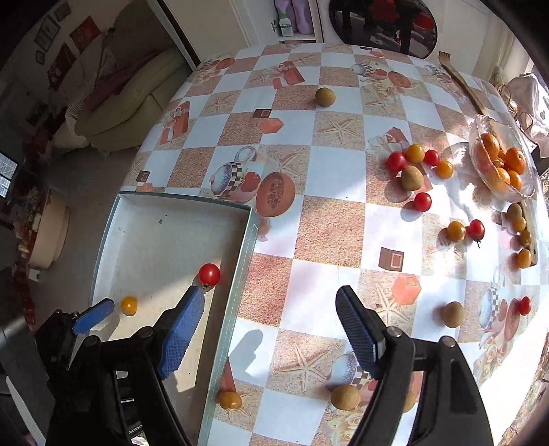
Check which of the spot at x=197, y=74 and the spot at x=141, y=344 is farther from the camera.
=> The spot at x=197, y=74.
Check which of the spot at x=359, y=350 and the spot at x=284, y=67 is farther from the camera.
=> The spot at x=284, y=67.
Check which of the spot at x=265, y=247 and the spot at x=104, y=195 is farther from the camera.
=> The spot at x=104, y=195.
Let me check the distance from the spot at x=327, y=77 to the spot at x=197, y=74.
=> Estimated: 28.6 cm.
